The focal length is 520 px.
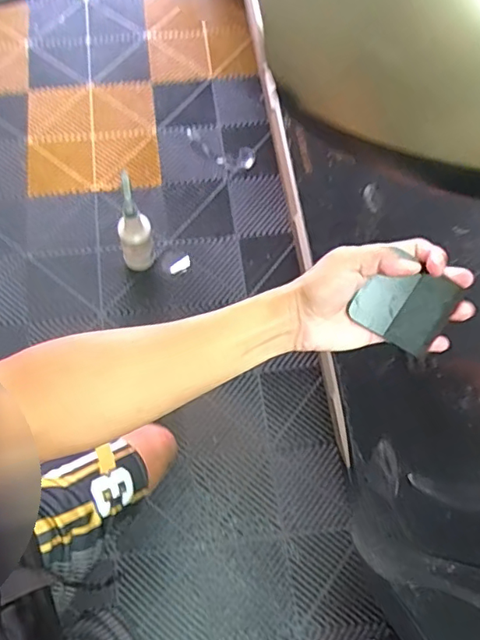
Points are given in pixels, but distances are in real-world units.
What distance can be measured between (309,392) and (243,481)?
0.295 m

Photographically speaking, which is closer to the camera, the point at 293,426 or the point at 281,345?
the point at 281,345

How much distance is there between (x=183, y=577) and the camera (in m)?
1.239

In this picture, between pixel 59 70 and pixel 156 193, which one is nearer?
pixel 156 193

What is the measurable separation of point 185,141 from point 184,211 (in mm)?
303

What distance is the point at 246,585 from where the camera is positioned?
1.250m

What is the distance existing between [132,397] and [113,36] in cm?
201.4

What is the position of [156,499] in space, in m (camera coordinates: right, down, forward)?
(-0.214, 0.454, 1.301)

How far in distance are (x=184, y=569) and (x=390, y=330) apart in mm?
1044

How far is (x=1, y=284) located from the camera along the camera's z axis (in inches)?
59.98

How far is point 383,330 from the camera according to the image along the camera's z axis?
16.52 inches

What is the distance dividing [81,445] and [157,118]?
63.81 inches

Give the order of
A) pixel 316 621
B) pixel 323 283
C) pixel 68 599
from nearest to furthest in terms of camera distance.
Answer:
pixel 323 283 → pixel 68 599 → pixel 316 621

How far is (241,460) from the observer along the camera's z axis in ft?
4.393

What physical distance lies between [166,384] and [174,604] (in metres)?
1.062

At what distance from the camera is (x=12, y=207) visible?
162.4cm

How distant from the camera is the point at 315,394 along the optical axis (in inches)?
55.74

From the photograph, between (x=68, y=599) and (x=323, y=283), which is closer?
(x=323, y=283)

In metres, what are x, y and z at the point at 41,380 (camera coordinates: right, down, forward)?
(-0.136, 0.041, 0.346)

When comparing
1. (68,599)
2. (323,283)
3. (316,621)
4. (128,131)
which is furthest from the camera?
(128,131)

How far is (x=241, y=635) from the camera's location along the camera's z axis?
1216 mm

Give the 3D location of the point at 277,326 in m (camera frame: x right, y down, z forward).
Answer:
(0.028, 0.005, 0.402)

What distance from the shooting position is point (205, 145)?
5.668 feet
